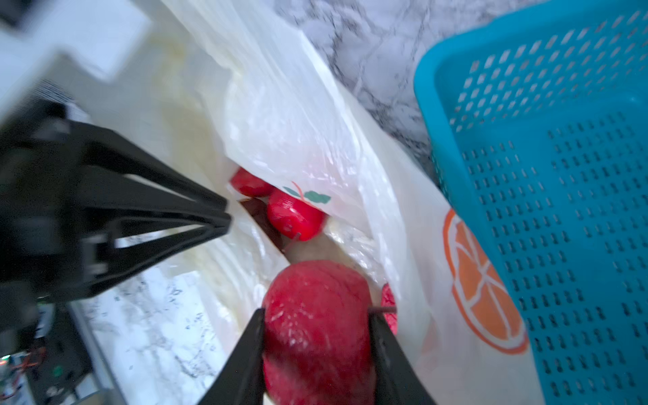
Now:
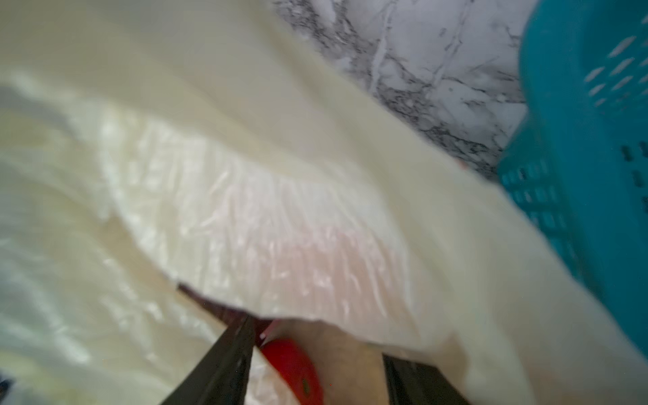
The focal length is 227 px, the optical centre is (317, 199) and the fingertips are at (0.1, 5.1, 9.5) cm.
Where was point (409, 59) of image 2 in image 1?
[376, 91]
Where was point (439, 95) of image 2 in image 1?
[395, 112]
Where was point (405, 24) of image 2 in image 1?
[373, 70]
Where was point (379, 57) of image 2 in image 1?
[357, 89]
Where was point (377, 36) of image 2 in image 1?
[356, 76]
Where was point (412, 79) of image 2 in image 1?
[379, 103]
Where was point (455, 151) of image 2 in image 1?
[406, 146]
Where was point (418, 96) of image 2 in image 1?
[382, 113]
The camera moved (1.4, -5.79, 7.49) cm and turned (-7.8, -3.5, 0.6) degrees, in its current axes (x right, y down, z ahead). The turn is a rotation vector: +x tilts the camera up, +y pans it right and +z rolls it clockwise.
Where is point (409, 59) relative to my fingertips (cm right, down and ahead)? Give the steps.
Same point in image 1: (376, 91)
Lens distortion: small
With the camera's turn undone = (376, 91) rotated by (7.8, 3.5, -0.6) degrees = (395, 47)
Shift in x = 395 − 409 = -14 px
Pixels from centre = 395 − 317 = 78 px
Depth = (focal length × move right − pixels from centre × move ahead) ÷ shift = (227 × 1.4 − 78 × 7.49) ÷ (-14) = (317.8 − 584.22) ÷ (-14) = -266.42 ÷ (-14) = 19.0 cm
Right of the camera ≈ 7.8 cm
Down from the camera ≈ -10.9 cm
Offset = (right, down, depth) − fingertips = (7.8, -10.9, 19.0) − (0.1, 5.1, 9.5) = (7.7, -16.0, 9.5) cm
If I closed now, would that point be between the fingertips? no
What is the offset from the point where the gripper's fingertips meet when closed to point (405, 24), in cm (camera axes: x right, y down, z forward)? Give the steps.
Same point in image 1: (373, 70)
Lens distortion: small
With the camera's turn undone = (373, 70) rotated by (7.8, 3.5, -0.6) degrees = (392, 22)
Shift in x = 392 − 405 = -13 px
Pixels from centre = 392 − 317 = 75 px
Depth = (focal length × move right − pixels from centre × move ahead) ÷ shift = (227 × 1.4 − 75 × 7.49) ÷ (-13) = (317.8 − 561.75) ÷ (-13) = -243.95 ÷ (-13) = 18.8 cm
Right of the camera ≈ 7.3 cm
Down from the camera ≈ -13.5 cm
Offset = (right, down, depth) − fingertips = (7.3, -13.5, 18.8) − (0.1, 5.1, 9.5) = (7.2, -18.6, 9.3) cm
If I closed now, would that point be between the fingertips? no
